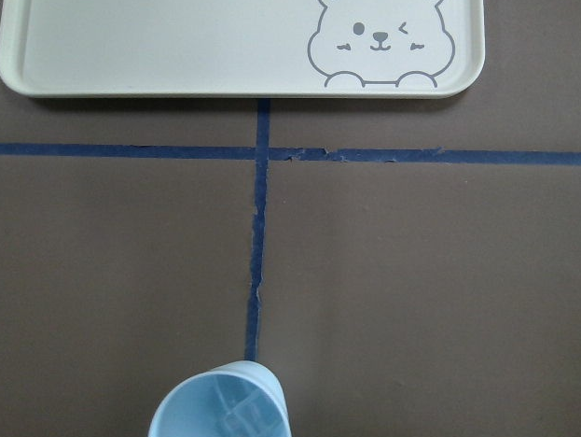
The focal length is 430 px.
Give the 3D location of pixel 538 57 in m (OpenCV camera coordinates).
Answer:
(0.192, -0.124, 0.332)

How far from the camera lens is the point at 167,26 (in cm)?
35.1

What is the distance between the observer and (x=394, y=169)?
32.7 centimetres

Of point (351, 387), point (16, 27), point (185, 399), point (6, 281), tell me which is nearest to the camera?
point (185, 399)

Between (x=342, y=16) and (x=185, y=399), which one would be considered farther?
(x=342, y=16)

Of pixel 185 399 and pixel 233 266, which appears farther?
pixel 233 266

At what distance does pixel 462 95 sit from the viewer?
332mm

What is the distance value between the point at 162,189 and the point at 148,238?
1.56 inches

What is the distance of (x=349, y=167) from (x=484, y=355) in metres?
0.166

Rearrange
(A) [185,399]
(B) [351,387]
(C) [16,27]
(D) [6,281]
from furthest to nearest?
1. (C) [16,27]
2. (D) [6,281]
3. (B) [351,387]
4. (A) [185,399]

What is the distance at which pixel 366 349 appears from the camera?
311mm

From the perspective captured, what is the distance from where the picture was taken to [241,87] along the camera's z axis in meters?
0.339

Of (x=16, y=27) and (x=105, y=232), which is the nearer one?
(x=105, y=232)

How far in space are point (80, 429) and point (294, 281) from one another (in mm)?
190

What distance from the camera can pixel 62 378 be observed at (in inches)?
12.59

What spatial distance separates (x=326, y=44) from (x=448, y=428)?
11.75 inches

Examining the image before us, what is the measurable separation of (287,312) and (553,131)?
24.1 centimetres

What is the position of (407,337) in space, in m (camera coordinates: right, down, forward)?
(0.084, 0.086, 0.311)

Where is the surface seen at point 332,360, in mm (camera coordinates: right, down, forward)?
(30, 103, 312)

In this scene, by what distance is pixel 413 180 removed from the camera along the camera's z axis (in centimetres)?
32.5

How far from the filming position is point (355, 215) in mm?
324

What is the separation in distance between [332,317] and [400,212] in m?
0.093

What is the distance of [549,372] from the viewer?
0.994 feet
